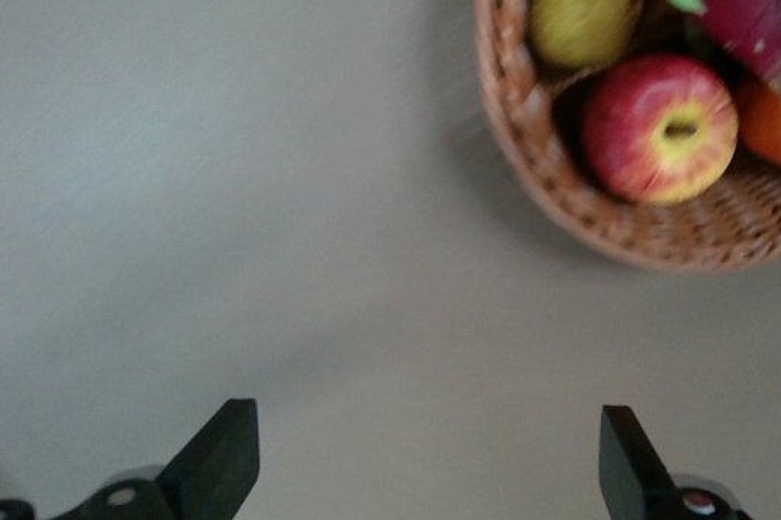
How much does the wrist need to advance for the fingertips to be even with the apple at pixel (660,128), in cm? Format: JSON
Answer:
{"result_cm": 10.7}
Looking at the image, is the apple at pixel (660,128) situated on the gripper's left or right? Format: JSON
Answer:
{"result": "right"}
